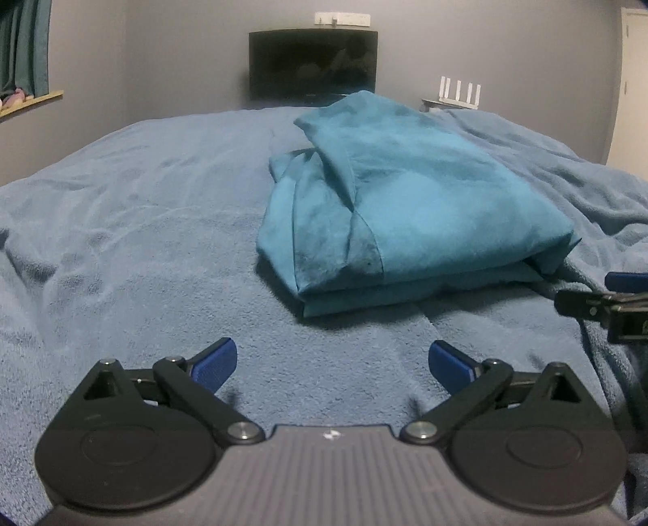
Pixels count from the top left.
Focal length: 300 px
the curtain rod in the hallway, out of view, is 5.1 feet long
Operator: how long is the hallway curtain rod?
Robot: 5.1 feet
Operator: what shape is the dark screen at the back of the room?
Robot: it's a wide rectangle.
Operator: Range to the spot at pixel (410,445)?
Robot: 57 mm
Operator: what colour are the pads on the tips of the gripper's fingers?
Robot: dark blue
Operator: What's the distance to the pale blue fleece blanket at (134,227) from the camera position?
Robot: 288 mm
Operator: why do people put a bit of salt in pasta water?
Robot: it seasons the pasta while it cooks.
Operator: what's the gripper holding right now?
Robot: nothing, it's open and empty
